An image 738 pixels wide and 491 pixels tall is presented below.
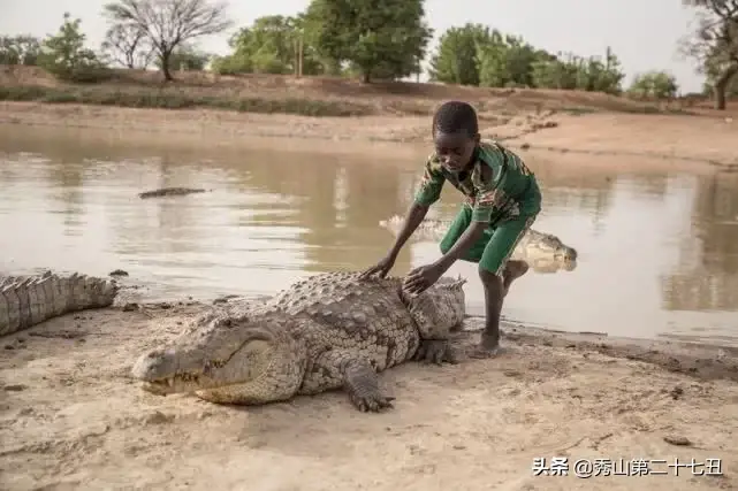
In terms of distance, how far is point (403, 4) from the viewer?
4319 cm

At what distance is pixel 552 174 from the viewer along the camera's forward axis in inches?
690

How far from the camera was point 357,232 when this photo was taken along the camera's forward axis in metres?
8.46

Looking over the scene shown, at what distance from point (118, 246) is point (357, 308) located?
4121 mm

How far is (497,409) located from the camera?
11.3ft

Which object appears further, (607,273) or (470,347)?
(607,273)

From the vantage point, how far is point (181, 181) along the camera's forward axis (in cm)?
1325

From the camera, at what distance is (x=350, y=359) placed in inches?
146

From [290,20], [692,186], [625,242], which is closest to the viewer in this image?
[625,242]

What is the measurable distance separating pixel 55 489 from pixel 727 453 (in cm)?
248

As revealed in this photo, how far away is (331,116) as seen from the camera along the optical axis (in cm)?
3259

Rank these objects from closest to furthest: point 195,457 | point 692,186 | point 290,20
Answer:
point 195,457, point 692,186, point 290,20

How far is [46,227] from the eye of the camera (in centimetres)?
812

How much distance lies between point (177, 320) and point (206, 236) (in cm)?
329

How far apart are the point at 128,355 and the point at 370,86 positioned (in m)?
39.6

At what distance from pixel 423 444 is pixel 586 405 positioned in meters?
0.93

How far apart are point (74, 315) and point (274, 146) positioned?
18608mm

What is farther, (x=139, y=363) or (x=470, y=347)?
(x=470, y=347)

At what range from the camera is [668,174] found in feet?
61.5

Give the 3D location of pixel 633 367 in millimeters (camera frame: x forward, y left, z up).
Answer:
(4168, -1447, -667)

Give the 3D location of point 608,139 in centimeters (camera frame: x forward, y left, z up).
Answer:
(2612, -820, 363)

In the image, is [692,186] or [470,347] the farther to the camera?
[692,186]

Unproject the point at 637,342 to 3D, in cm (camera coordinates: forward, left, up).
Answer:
(492, -173, -62)
